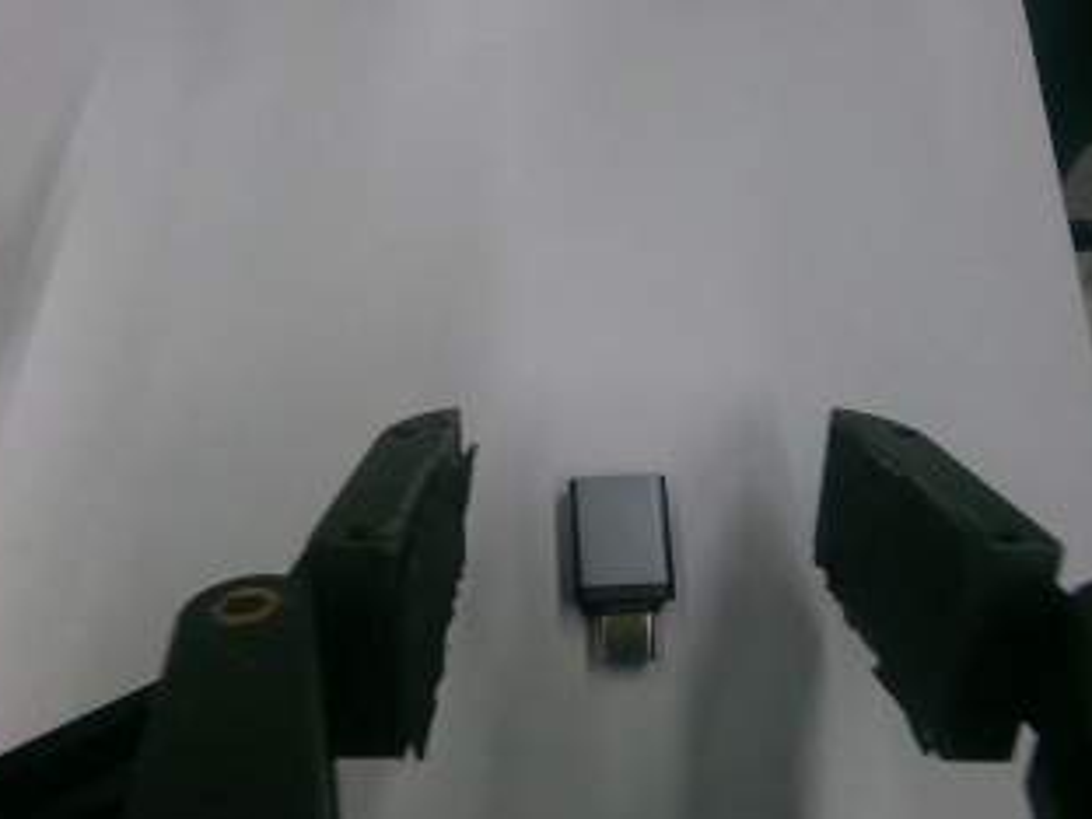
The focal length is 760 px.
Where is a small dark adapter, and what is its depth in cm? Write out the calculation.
Pixel: (621, 509)
Edge pixels: (619, 479), (628, 664)
Span in pixels = sqrt((628 - 619)^2 + (664 - 479)^2) = 185 px
Real span: about 2.6 cm
Depth = focal length * real span / span in pixels = 760 * 2.6 / 185 = 10.7 cm
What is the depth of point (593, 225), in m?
0.135
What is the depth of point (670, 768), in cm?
10.8
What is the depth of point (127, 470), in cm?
12.0
